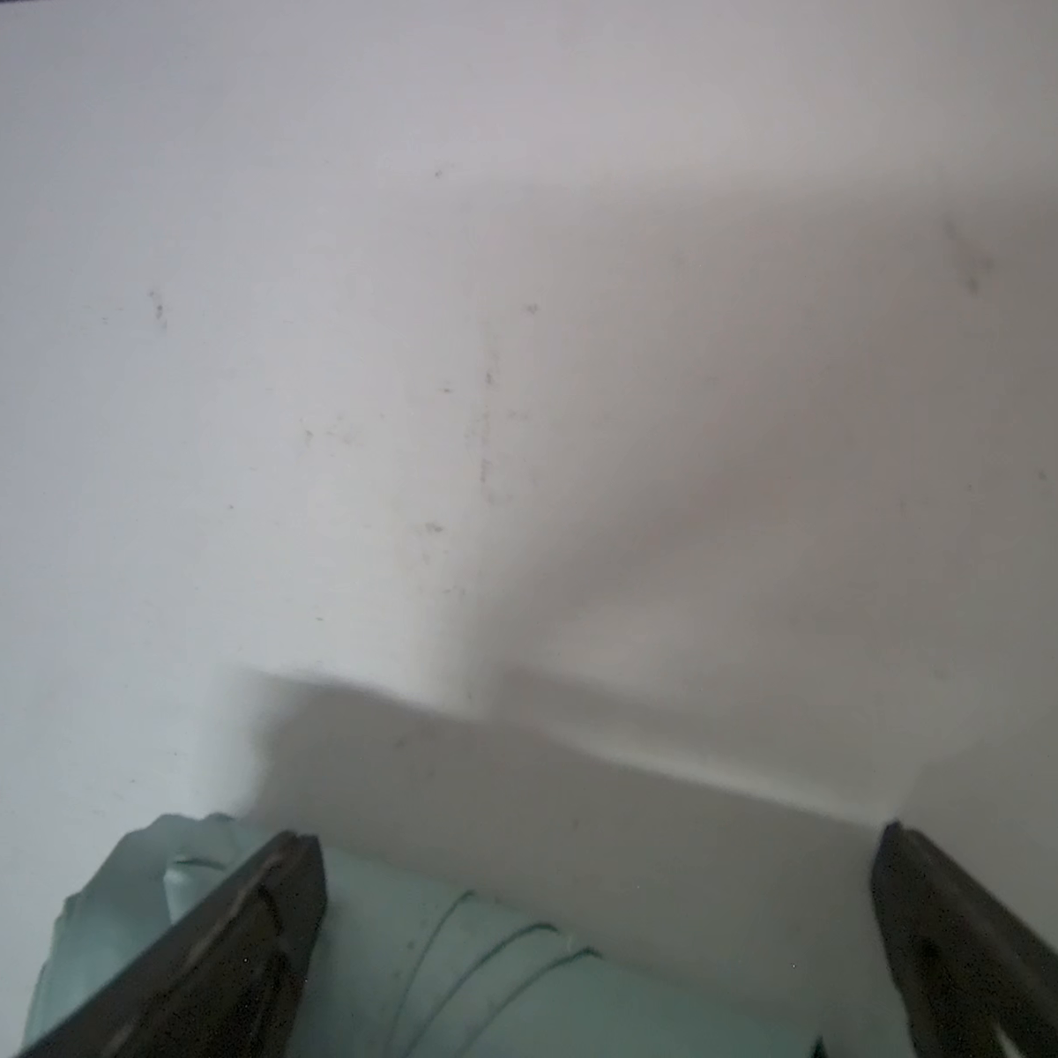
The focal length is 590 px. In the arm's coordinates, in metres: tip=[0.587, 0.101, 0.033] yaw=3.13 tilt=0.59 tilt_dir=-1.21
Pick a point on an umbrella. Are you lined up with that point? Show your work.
Umbrella: at (477, 972)
Going straight down, the gripper lands at: (615, 821)
Error right in the image ≈ -0.018 m
Error up in the image ≈ -0.015 m
Image right, in the arm's axes = (cos(yaw), sin(yaw)) = (cos(3.13), sin(3.13)) = (-1.000, 0.012)
Image up, in the arm's axes = (-sin(yaw), cos(yaw)) = (-0.012, -1.000)
Move = error right * image right + error up * image up = -0.018 * (-1.000, 0.012) + (-0.015) * (-0.012, -1.000) = (0.018, 0.015) m
Target = tip + move = (0.587, 0.101) + (0.018, 0.015) = (0.605, 0.116) m
Length of the move = sqrt(0.018^2 + 0.015^2) = 0.023 m
Lined up (within 0.02 m)? 0.023 >= 0.02, so no
